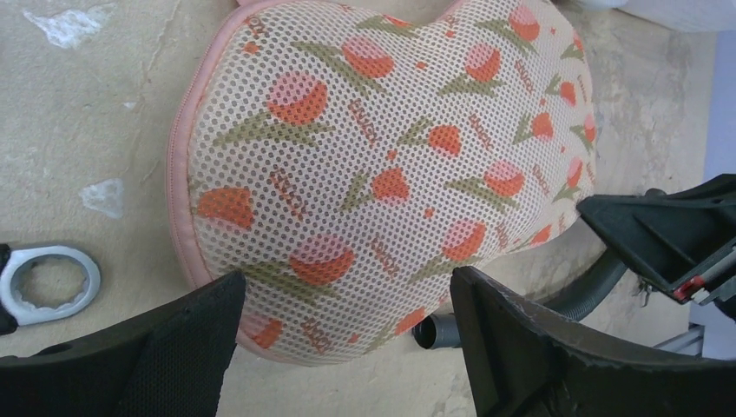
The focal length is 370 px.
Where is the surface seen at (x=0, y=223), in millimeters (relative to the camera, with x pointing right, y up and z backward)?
(-143, -4, -142)

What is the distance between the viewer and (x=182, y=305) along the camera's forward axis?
104 mm

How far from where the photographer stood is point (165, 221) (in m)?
0.173

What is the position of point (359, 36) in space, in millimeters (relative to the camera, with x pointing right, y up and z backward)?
(-7, 83, -176)

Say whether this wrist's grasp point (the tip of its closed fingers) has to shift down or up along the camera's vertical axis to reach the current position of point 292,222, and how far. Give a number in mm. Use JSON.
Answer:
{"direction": "up", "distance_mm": 20}

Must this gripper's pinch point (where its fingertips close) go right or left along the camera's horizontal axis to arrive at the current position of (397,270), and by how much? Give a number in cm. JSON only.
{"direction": "right", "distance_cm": 1.9}

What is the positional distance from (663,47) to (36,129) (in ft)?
2.030

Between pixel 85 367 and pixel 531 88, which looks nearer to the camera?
pixel 85 367

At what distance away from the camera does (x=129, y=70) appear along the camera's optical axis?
0.528ft

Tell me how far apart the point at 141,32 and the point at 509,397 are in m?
0.200

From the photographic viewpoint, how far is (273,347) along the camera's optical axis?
0.540 feet

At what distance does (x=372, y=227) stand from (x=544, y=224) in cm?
13.4

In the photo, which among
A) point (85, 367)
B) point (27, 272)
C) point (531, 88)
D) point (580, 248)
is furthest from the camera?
point (580, 248)

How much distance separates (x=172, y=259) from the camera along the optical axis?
0.176 meters

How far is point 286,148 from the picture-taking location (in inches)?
5.98

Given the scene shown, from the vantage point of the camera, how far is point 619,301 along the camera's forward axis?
0.447m

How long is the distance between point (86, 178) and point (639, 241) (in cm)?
33.0

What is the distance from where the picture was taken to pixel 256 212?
149mm

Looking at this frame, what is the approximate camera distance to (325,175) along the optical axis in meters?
0.160

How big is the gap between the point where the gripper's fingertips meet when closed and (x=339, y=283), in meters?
0.023

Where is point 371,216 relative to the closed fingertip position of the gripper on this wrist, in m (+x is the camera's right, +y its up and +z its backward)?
(0.007, 0.023, -0.023)

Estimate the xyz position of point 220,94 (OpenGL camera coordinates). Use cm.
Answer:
(-5.9, 4.5, -14.2)

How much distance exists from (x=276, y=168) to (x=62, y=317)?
10.3 cm

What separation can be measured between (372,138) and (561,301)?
269mm

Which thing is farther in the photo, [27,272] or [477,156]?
[477,156]

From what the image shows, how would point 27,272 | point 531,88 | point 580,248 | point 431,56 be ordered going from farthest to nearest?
point 580,248 > point 531,88 > point 431,56 > point 27,272

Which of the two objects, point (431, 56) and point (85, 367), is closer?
point (85, 367)
